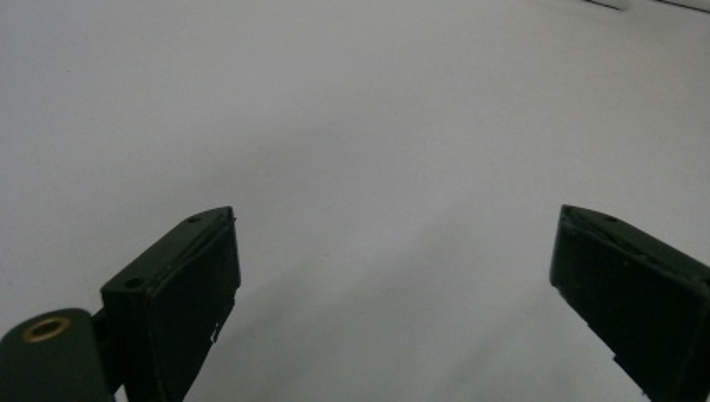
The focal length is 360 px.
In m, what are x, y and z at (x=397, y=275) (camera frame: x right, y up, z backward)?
(0.016, -0.027, -0.132)

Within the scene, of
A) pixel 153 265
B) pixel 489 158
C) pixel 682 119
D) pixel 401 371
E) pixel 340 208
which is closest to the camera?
pixel 153 265

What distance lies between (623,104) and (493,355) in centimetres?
16.5

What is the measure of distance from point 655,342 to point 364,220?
0.311 ft

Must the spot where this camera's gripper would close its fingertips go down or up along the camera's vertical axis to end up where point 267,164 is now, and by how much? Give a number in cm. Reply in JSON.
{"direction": "up", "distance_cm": 2.2}

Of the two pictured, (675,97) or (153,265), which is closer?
(153,265)

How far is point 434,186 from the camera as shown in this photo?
15.5 centimetres

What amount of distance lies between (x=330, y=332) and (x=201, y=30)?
18.0 cm

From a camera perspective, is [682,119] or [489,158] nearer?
[489,158]

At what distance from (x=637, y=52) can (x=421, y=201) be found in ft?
0.635

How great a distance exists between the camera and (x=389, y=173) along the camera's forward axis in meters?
0.157

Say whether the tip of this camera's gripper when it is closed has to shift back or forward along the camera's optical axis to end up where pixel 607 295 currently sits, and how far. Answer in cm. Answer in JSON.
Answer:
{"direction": "back", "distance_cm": 3.7}

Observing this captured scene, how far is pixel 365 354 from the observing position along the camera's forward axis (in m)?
0.116

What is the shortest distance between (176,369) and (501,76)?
0.673ft

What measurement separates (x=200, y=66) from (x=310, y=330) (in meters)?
0.146

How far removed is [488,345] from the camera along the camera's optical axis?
0.120 metres

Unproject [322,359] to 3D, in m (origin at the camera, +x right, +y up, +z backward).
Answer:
(-0.010, -0.050, -0.114)

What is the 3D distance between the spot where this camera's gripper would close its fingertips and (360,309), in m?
0.033

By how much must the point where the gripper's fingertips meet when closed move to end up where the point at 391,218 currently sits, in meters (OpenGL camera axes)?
(0.004, -0.001, -0.032)

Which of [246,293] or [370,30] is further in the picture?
[370,30]

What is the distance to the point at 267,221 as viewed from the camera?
139 mm

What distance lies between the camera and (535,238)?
14.5 centimetres

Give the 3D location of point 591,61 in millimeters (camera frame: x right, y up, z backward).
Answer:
(144, 84, -218)

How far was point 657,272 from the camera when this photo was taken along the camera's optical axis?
0.064 meters

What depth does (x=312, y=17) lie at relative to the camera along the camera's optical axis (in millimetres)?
219

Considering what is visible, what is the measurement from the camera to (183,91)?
17.5 centimetres

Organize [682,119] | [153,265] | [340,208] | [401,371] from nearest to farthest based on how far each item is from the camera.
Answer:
[153,265]
[401,371]
[340,208]
[682,119]
